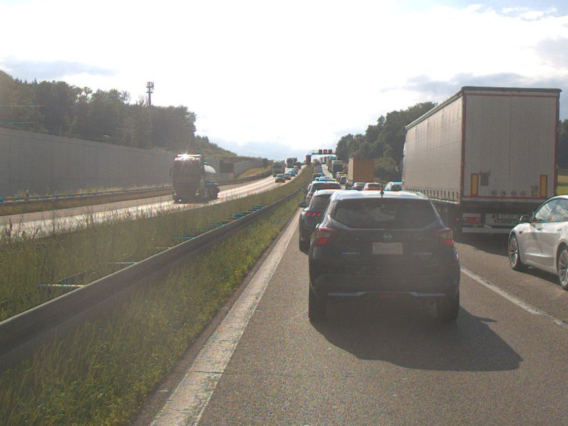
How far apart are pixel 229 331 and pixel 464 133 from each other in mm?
13074

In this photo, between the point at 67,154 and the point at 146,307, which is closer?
the point at 146,307

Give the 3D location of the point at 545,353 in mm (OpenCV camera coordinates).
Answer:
(2436, 1251, 7326)

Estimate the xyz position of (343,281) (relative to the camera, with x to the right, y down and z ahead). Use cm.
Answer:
(65, 71, 865)

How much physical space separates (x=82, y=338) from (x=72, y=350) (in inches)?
17.3

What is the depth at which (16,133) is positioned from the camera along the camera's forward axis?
66.6 m

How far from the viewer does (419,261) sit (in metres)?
8.52

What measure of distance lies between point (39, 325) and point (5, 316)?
24 cm

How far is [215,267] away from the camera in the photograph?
11.4 metres

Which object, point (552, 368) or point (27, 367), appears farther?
point (552, 368)

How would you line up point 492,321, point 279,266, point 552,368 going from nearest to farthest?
1. point 552,368
2. point 492,321
3. point 279,266

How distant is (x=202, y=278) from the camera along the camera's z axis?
1041cm

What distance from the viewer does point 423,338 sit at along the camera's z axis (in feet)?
26.6

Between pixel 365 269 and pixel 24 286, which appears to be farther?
pixel 365 269

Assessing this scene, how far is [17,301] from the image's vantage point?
590cm

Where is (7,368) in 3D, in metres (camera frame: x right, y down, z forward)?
(-1.60, 0.86, 4.77)

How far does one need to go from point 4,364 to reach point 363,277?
4565 millimetres

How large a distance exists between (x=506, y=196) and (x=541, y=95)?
2.69 metres

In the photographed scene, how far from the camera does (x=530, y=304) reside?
10405mm

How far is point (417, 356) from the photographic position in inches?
307

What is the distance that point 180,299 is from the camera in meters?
8.65

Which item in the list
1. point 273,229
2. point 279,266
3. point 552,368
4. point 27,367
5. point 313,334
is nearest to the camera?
point 27,367

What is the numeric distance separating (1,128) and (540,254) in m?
57.0
